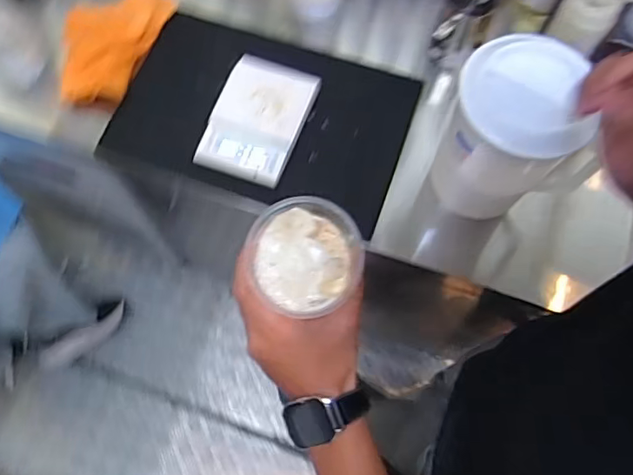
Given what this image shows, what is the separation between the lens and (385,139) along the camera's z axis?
0.848 m

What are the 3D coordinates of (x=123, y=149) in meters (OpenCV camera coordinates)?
(-0.311, -0.142, 0.845)

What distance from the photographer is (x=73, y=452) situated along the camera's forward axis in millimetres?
1375

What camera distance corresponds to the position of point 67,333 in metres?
1.406

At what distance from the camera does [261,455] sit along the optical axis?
1414 mm

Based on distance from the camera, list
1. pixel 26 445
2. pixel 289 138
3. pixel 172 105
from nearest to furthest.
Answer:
pixel 289 138
pixel 172 105
pixel 26 445

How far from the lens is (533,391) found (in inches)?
20.27

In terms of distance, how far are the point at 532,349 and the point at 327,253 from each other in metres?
0.246

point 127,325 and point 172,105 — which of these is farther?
point 127,325

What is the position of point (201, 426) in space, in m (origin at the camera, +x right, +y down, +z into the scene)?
(-0.317, 0.520, 1.443)

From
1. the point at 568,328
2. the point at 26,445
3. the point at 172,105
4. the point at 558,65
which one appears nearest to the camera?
the point at 568,328

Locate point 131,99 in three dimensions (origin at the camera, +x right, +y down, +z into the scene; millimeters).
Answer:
(-307, -229, 871)

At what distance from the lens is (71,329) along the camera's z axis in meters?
1.409

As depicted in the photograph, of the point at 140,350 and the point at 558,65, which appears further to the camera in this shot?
the point at 140,350

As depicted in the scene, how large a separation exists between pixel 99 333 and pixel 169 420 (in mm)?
307

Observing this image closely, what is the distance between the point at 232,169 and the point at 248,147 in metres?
0.040

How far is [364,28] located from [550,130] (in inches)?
22.44

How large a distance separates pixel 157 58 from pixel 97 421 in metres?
1.015

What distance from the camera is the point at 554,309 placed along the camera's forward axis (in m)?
0.753

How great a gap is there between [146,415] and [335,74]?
1.090 meters

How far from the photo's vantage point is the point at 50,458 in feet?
4.452

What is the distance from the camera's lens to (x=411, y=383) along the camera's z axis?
146.3cm

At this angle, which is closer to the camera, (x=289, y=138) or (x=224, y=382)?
(x=289, y=138)
